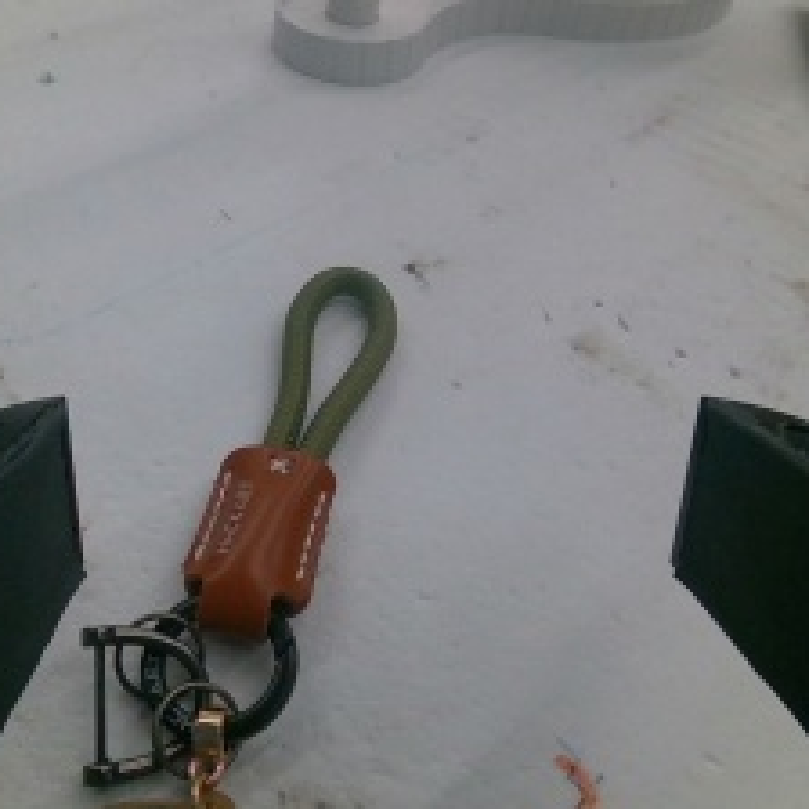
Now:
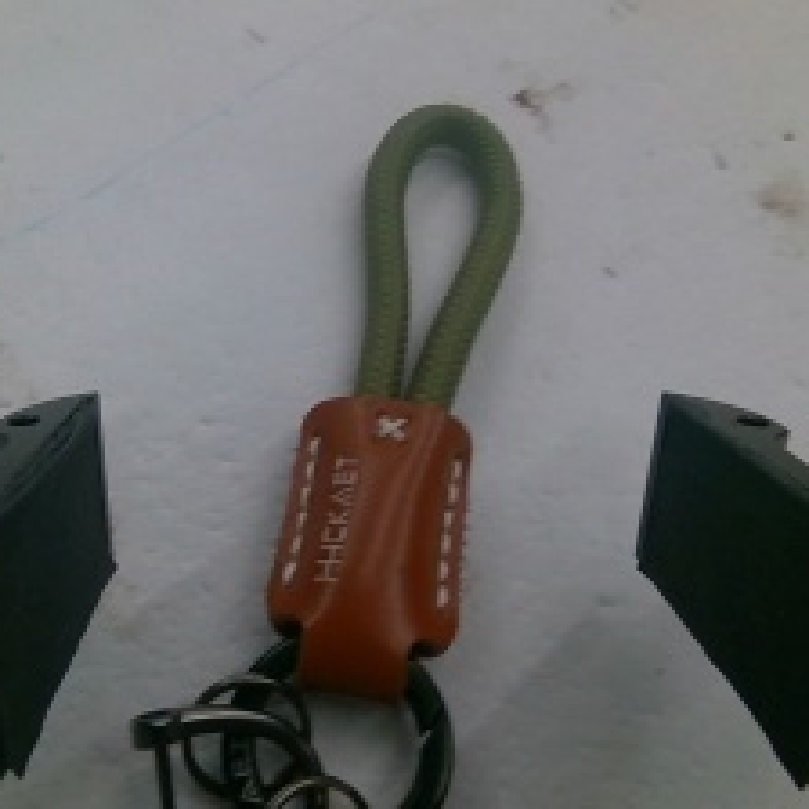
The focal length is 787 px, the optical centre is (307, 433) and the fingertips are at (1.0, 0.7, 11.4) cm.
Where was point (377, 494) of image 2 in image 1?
[264, 505]
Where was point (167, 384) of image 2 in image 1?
[135, 439]
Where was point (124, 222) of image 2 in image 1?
[117, 332]
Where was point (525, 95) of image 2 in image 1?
[413, 266]
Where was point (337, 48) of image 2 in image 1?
[282, 226]
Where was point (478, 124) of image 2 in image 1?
[370, 280]
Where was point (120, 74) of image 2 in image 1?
[127, 235]
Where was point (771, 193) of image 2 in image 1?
[580, 340]
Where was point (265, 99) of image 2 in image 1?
[226, 257]
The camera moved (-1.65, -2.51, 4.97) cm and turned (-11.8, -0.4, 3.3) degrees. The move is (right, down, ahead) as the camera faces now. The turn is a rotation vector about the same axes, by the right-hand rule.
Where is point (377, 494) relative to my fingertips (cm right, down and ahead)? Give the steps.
Match in image 1: (264, 505)
Lens distortion: small
With the camera's turn undone = (264, 505) rotated by (11.8, 0.4, -3.3) degrees = (269, 345)
Disparity in y = 345 − 494 = -149 px
Pixels from centre = 345 − 433 = -88 px
Depth = (focal length × move down − pixels from centre × move ahead) ÷ disparity = (787 × (-2.51) − (-88) × 4.97) ÷ (-149) = (-1975.37 − (-437.36)) ÷ (-149) = -1538.01 ÷ (-149) = 10.3 cm
Right of the camera = (x − centre x) × depth ÷ focal length = (377 − 307) × 10.3 ÷ 787 = 0.9 cm
Down from the camera = (y − centre y) × depth ÷ focal length = (494 − 433) × 10.3 ÷ 787 = 0.8 cm
From the fingertips = (right, down, depth) − fingertips = (0.9, 0.8, 10.3) − (1.0, 0.7, 11.4) = (-0.1, 0.1, -1.1) cm
Between the fingers? yes
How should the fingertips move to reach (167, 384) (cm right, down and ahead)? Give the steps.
Match in image 1: (135, 439)
Lens distortion: small
With the camera's turn undone = (135, 439) rotated by (11.8, 0.4, -3.3) degrees = (134, 285)
Disparity in y = 285 − 384 = -99 px
Pixels from centre = 285 − 433 = -148 px
Depth = (focal length × move down − pixels from centre × move ahead) ÷ disparity = (787 × (-2.51) − (-148) × 4.97) ÷ (-99) = (-1975.37 − (-735.56)) ÷ (-99) = -1239.81 ÷ (-99) = 12.5 cm
Right of the camera = (x − centre x) × depth ÷ focal length = (167 − 307) × 12.5 ÷ 787 = -2.2 cm
Down from the camera = (y − centre y) × depth ÷ focal length = (384 − 433) × 12.5 ÷ 787 = -0.8 cm
From the fingertips = (right, down, depth) − fingertips = (-2.2, -0.8, 12.5) − (1.0, 0.7, 11.4) = (-3.2, -1.5, 1.1) cm
Between the fingers? no
